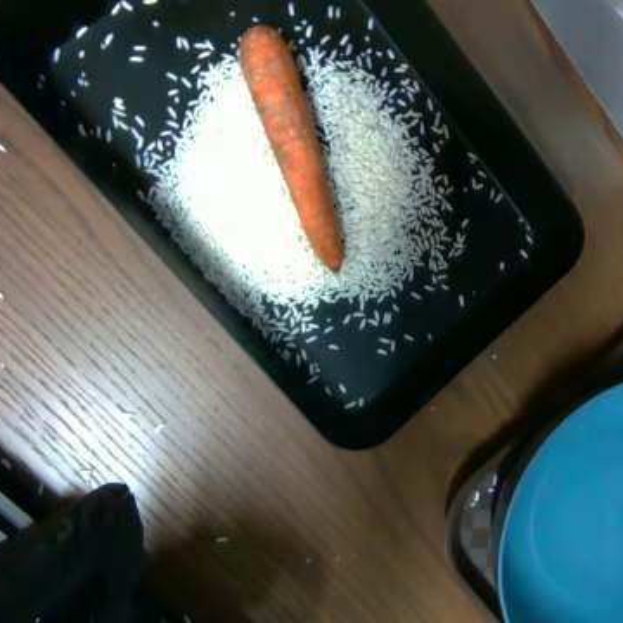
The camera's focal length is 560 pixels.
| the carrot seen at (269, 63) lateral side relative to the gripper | left |
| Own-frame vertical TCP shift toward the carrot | up |
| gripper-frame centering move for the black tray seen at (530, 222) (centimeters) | right: 8.3; down: 2.9 |
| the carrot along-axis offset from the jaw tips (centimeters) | 23.6 |
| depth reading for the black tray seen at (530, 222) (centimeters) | 34.2 |
